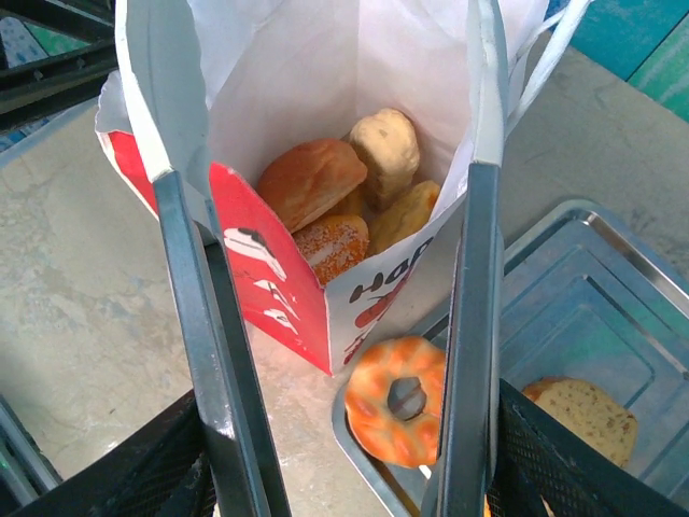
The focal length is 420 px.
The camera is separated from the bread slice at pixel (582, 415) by 34.6 centimeters.
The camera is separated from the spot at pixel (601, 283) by 41.1 centimeters.
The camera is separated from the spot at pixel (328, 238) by 32.6 centimeters.
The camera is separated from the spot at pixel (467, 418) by 7.4 centimeters.
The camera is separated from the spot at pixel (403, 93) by 32.6 centimeters.
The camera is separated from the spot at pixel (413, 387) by 37.3 centimeters.
